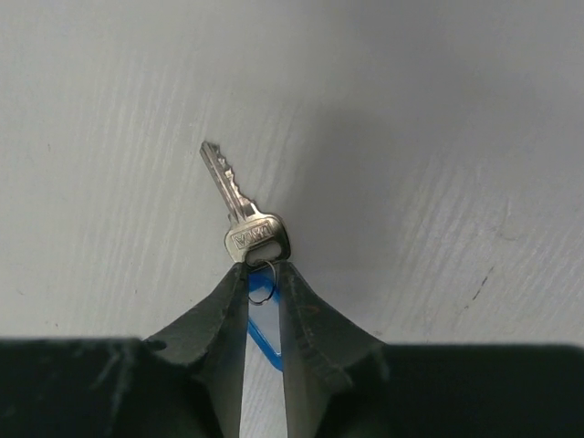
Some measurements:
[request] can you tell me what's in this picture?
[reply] a silver key on a metal ring with a blue tag or loop lies on a pale grey surface, with the dark jaws of a gripper over the ring.
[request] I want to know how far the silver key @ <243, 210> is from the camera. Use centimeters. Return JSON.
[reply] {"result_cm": 15.1}
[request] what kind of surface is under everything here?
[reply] it's a plain, smooth light grey surface with a few scuff marks.
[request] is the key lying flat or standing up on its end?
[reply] lying flat
